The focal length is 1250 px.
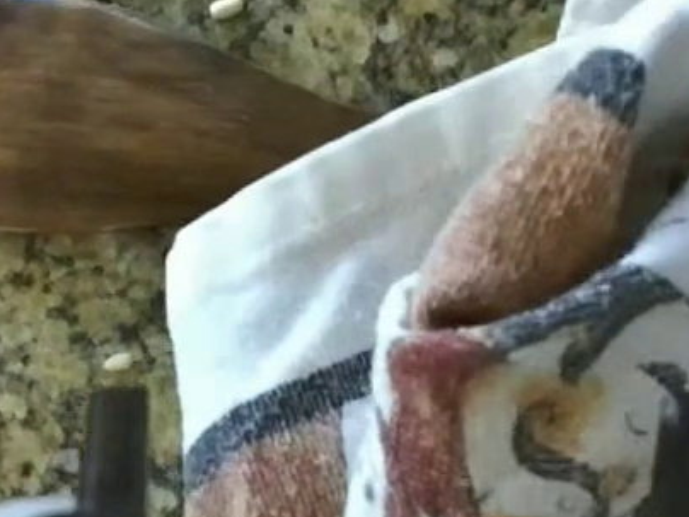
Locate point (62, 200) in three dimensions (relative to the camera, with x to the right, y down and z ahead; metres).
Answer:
(-0.084, -0.017, 0.366)

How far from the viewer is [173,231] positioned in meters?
0.374

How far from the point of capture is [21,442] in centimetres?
38.3

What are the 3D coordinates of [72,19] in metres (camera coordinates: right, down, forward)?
(-0.081, -0.071, 0.367)

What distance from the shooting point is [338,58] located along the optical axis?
36.7 centimetres

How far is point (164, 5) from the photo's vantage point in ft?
1.234

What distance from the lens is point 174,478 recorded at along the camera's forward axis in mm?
375

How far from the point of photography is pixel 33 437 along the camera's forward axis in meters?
0.382

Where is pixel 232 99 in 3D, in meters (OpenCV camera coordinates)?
(-0.032, -0.045, 0.357)

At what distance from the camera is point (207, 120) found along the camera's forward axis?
35.7cm

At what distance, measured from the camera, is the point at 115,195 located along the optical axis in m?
0.362

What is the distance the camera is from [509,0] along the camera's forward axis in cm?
36.0
